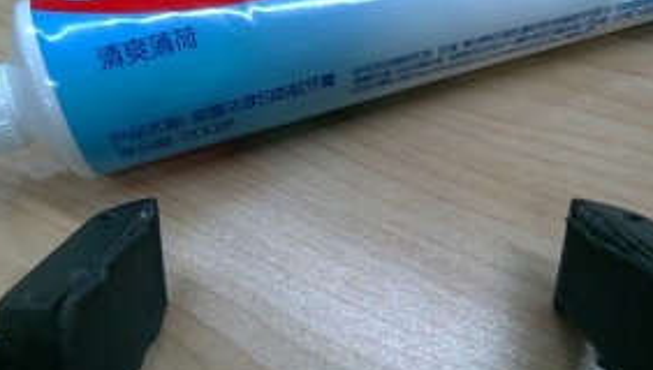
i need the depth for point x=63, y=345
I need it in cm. roughly 5.5 centimetres
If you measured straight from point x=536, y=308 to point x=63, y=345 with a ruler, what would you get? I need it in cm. roughly 8.7 centimetres
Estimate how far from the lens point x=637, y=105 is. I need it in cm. roughly 12.9 centimetres
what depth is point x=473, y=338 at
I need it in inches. roughly 3.9 inches
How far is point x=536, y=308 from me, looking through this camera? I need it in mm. roughly 103 millimetres
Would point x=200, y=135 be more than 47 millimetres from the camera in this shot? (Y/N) Y
